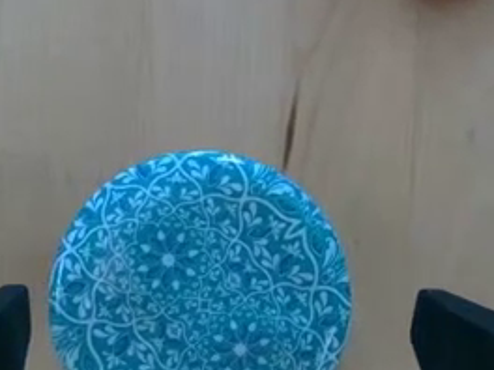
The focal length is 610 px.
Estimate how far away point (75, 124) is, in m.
0.199
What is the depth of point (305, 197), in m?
0.124
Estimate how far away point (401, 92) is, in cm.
20.6
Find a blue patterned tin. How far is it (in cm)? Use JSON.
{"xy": [199, 299], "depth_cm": 11.9}
